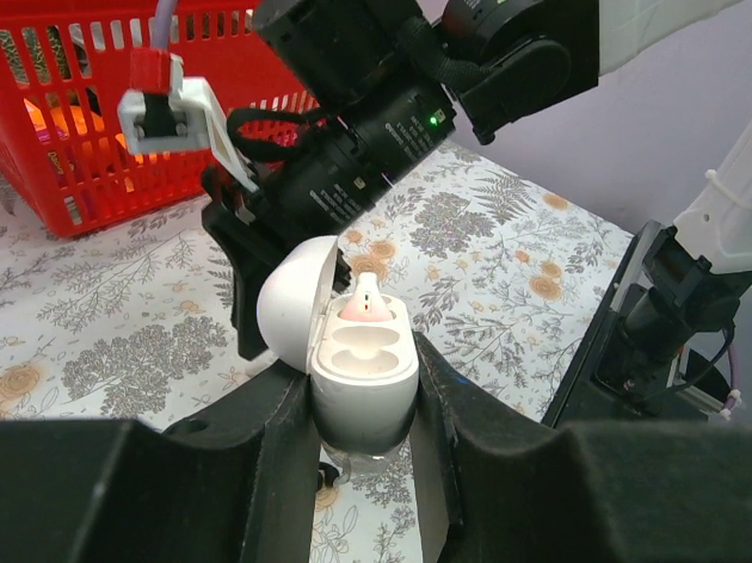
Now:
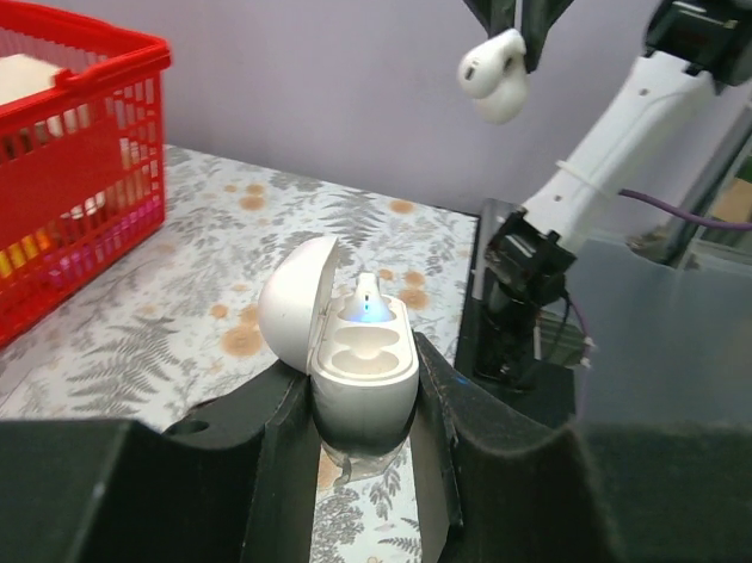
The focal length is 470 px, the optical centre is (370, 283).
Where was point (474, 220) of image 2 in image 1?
[630, 236]
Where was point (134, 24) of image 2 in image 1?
out of view
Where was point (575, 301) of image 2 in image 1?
[734, 347]
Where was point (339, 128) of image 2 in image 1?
hidden
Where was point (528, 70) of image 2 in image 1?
moved
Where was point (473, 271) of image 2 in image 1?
[616, 284]
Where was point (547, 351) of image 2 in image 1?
[681, 386]
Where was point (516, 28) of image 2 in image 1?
out of view
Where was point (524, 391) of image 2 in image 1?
[643, 416]
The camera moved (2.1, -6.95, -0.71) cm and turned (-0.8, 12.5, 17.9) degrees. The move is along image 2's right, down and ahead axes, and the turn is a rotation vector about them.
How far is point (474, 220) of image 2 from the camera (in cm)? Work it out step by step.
In image 1: (630, 236)
Lens distortion: small
Corrected for the turn = (630, 236) rotated by (0.8, -12.5, -17.9) degrees = (486, 177)
Disparity in y = 177 − 220 = -43 px
Pixels from centre = 177 − 283 = -106 px
Depth = (focal length × move down − pixels from centre × move ahead) ÷ disparity = (470 × (-6.95) − (-106) × (-0.71)) ÷ (-43) = (-3266.5 − 75.26) ÷ (-43) = -3341.76 ÷ (-43) = 77.7 cm
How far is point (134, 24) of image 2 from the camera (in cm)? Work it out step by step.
In image 1: out of view, so can't triangulate
Estimated depth ≈ 75.3 cm
